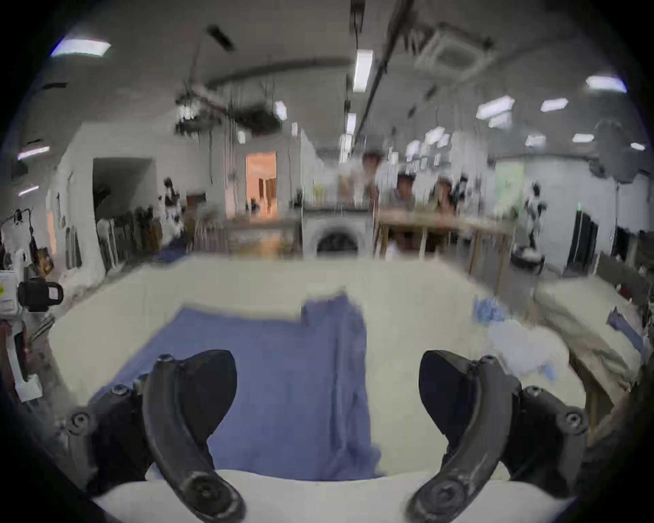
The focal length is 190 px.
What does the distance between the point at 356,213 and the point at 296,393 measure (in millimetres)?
1390

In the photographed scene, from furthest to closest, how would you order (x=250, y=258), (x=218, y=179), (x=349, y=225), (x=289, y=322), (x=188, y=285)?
1. (x=218, y=179)
2. (x=349, y=225)
3. (x=250, y=258)
4. (x=188, y=285)
5. (x=289, y=322)

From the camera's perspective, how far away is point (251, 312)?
1.973ft

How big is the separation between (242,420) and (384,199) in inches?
95.26

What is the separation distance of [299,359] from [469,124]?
7.828 metres

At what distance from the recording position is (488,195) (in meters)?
4.866

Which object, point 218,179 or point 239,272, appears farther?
point 218,179

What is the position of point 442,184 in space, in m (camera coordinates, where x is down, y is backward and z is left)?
(-0.968, -2.014, -1.448)

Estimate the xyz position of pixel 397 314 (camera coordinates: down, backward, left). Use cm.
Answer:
(17.3, -58.9, -22.9)

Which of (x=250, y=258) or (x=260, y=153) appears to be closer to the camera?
(x=250, y=258)

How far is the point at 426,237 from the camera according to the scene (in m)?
2.266

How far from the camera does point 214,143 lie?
4.871 metres

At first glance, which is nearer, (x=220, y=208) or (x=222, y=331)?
(x=222, y=331)

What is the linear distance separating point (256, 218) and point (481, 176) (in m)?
7.017

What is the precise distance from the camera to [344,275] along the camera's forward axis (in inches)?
35.75

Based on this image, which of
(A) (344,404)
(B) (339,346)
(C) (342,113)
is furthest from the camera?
(C) (342,113)

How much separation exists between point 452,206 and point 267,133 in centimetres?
622.8

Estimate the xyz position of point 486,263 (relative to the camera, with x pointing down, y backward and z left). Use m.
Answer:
(0.032, -2.722, -2.890)

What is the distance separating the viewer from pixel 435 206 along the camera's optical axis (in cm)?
189.3

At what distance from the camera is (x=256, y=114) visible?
414.3 cm

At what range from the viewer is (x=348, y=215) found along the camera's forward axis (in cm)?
152.2

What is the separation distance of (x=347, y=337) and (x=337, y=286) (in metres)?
0.338

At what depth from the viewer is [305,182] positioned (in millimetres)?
6682
